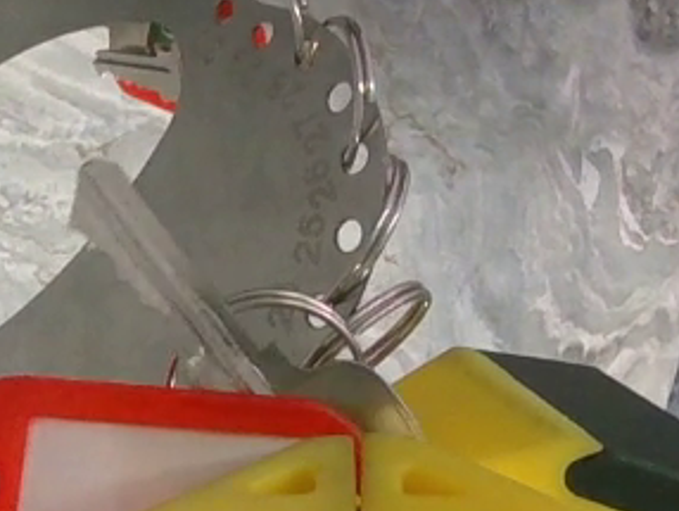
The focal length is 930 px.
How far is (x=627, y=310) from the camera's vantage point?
1.939 ft

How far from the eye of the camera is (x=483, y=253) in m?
0.439

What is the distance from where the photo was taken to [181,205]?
131 millimetres

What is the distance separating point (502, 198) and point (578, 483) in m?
0.338

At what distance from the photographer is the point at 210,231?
0.418 feet

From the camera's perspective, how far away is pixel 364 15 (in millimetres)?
329

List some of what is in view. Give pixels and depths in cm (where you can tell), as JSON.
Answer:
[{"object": "keyring", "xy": [20, 210]}, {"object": "red tag", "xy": [115, 459], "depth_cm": 9.0}]

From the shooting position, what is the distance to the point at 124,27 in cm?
14.8

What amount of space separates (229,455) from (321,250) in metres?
0.034

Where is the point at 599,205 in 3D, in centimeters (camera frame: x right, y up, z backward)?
(14.5, 2.9, -52.0)

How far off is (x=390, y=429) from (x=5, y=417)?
3.8 cm

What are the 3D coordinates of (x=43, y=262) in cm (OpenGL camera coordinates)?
(-8.2, -0.2, -26.1)

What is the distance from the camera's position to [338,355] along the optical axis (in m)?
0.118

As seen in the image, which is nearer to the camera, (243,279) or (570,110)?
(243,279)

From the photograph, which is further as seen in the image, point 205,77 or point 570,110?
point 570,110

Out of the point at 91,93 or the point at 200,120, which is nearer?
the point at 200,120

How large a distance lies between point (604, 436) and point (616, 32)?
0.407 metres

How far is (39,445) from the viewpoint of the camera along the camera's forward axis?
0.295ft
